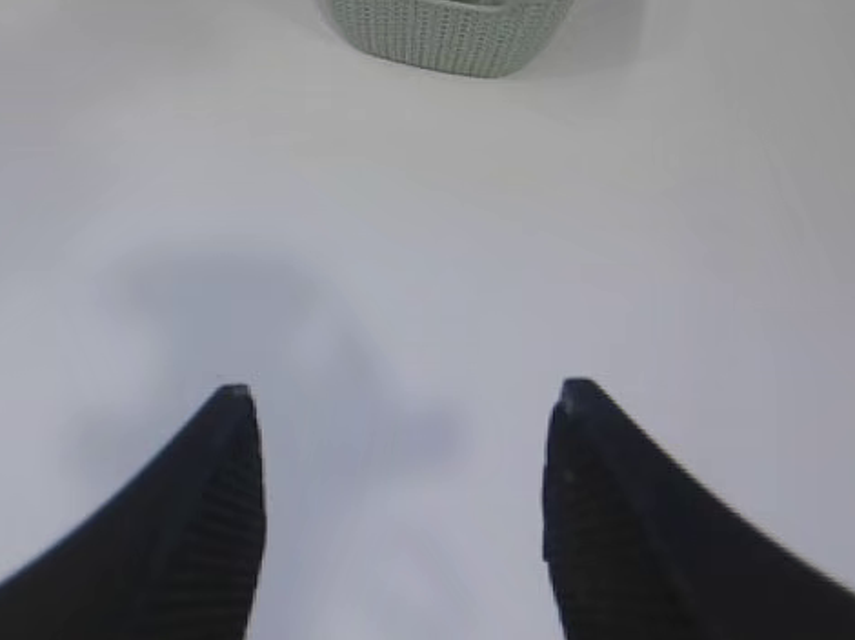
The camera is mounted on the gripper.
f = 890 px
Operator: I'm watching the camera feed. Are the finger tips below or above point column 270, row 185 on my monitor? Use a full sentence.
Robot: The finger tips appear below point column 270, row 185 in the picture.
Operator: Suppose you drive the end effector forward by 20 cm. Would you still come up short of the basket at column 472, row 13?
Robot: yes
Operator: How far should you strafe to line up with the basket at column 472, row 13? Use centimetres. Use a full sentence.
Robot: Compared with the fingertips, the basket at column 472, row 13 sits off to the side by 4.4 cm to the right.
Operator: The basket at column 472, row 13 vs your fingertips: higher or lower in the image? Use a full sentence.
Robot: The basket at column 472, row 13 is higher in the image.
